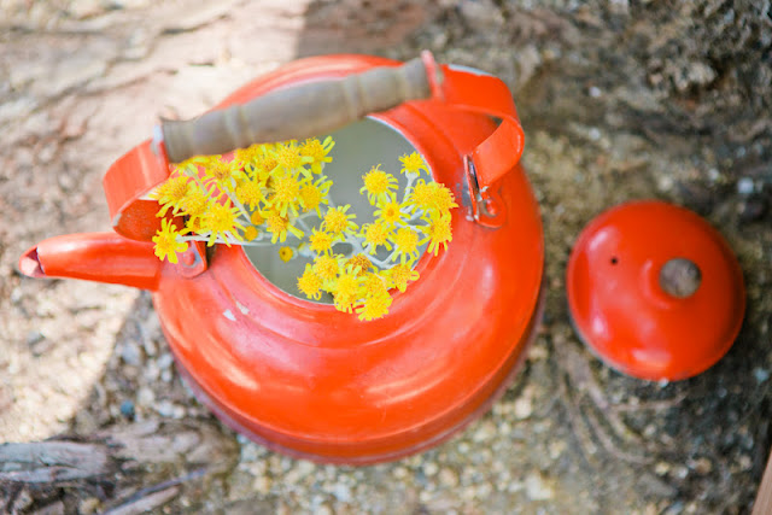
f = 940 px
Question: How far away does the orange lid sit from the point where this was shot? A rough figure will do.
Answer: 61 cm

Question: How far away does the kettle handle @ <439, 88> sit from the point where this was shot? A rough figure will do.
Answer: 41 cm

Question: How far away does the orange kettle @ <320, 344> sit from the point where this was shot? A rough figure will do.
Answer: 50 cm

